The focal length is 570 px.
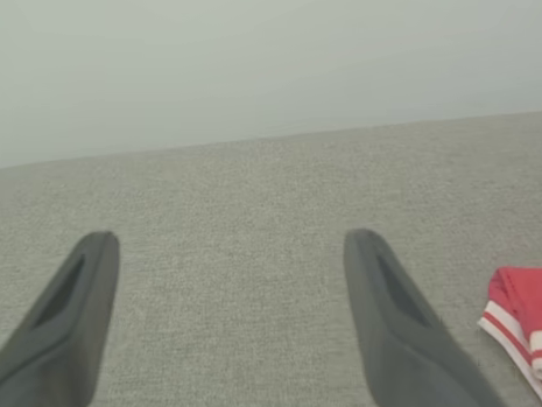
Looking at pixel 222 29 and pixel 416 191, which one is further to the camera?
pixel 222 29

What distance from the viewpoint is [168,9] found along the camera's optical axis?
2.061 ft

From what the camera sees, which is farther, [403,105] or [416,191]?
[403,105]

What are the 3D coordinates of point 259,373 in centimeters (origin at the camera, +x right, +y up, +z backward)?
(-0.5, -7.6, -25.5)

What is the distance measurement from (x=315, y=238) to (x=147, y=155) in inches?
8.41

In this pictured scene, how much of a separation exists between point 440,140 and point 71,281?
396mm

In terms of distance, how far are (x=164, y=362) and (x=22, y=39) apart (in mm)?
517

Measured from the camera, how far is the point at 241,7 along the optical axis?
627 millimetres

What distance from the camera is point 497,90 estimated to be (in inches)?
26.56

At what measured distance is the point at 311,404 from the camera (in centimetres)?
23.9

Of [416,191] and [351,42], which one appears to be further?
[351,42]

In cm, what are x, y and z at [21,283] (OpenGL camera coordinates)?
(-14.9, -4.8, -33.5)

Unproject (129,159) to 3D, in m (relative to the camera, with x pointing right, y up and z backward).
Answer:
(-0.122, 0.039, -0.494)

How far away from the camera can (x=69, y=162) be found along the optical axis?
19.76 inches

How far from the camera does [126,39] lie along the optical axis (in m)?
0.64

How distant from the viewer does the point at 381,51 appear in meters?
0.65

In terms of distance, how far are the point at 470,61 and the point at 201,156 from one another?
1.187ft

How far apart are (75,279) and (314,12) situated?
0.59 metres

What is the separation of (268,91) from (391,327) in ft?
2.01

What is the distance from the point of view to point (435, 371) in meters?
0.07

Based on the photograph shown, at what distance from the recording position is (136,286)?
12.51 inches
